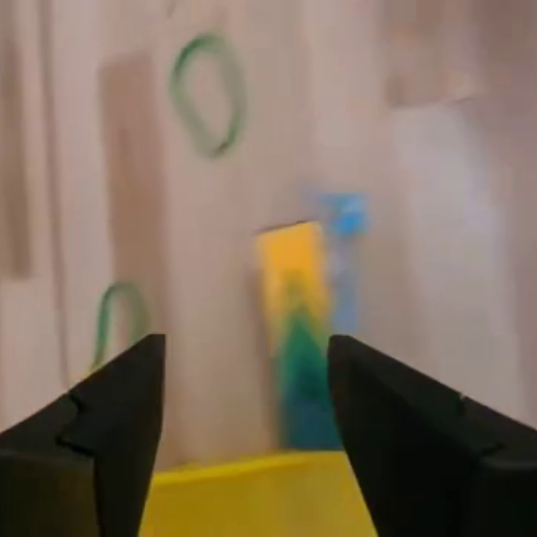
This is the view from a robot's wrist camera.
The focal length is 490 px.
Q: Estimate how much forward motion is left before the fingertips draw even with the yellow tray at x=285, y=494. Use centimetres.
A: 11.5
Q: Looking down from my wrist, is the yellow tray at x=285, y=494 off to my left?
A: No.
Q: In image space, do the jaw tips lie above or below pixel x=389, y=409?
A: Above.
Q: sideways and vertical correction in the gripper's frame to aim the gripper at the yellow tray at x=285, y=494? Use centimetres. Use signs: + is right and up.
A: [3.7, -15.9]
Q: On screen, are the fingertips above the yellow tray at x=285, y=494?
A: Yes.
